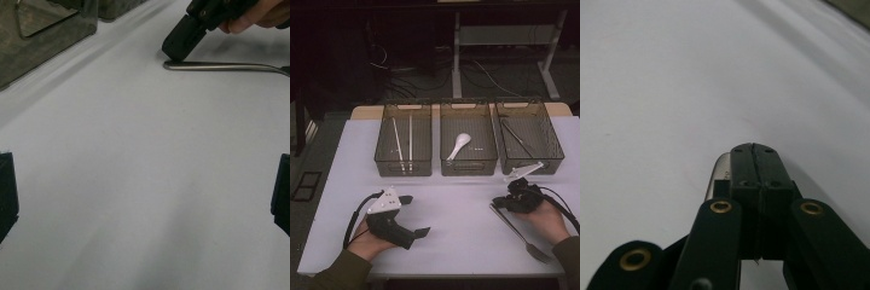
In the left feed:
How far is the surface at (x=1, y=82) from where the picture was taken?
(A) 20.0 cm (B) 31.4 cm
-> A
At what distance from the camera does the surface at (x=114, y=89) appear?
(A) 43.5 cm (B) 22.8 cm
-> B
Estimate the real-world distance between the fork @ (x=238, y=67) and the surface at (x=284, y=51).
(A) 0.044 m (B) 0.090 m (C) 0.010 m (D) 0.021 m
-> B
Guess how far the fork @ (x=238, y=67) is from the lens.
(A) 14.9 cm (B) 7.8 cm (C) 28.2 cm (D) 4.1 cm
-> C
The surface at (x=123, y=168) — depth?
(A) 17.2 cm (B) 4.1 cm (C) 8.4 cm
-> A
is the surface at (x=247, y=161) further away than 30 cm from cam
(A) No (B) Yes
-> A
